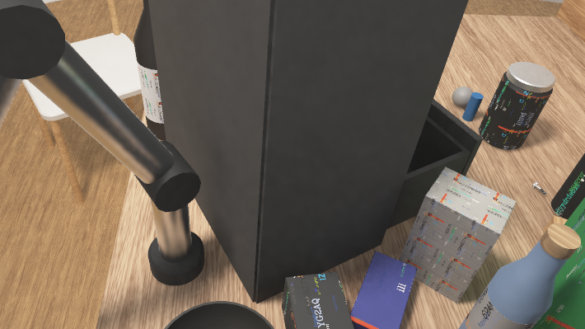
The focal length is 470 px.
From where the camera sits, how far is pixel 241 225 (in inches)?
22.60

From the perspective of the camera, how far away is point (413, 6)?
41.6 cm

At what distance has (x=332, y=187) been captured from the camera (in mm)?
544

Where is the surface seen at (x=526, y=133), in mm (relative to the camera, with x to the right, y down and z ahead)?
(429, -56, 882)

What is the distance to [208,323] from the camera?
584mm

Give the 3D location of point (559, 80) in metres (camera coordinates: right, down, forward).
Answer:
(0.611, -0.193, 1.101)

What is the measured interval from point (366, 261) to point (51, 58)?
1.662 ft

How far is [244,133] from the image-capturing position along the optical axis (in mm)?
470

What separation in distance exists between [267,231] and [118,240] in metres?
0.28

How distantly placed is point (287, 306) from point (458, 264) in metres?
0.23

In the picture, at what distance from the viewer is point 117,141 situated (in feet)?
1.46

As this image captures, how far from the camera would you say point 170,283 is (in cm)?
63.6

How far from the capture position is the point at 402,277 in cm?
64.0

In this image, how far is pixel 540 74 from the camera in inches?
32.66

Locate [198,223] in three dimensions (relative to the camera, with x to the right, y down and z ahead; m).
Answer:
(-0.143, 0.089, 0.723)
